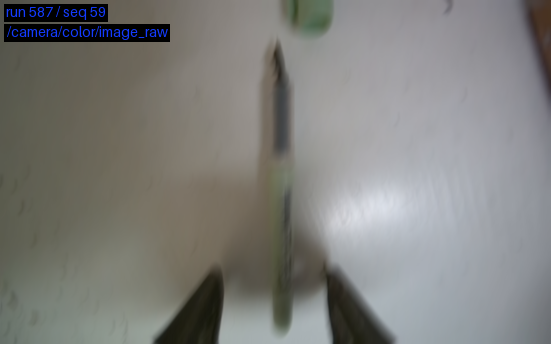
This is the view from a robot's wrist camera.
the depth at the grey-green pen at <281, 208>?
9 cm
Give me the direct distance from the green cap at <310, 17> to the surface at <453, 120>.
7 cm
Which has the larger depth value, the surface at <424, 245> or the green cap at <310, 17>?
the surface at <424, 245>
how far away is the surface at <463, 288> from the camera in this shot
10 cm
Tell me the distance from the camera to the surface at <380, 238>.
9 cm
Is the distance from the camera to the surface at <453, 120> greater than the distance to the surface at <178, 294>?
no
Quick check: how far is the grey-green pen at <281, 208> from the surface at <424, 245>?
7 cm
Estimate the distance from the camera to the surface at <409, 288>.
10 cm
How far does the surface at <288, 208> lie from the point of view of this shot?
9 cm
